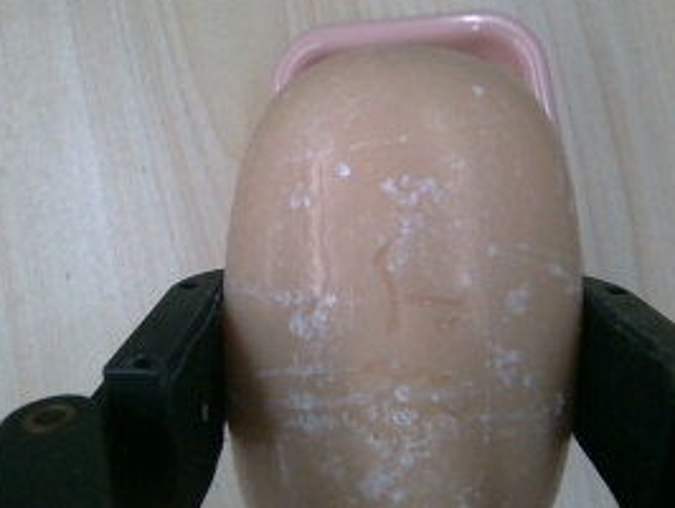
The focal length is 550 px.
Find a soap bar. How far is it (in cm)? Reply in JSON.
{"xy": [402, 270], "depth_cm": 7.1}
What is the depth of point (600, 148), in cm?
20.0
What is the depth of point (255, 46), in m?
0.20
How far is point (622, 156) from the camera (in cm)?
20.0
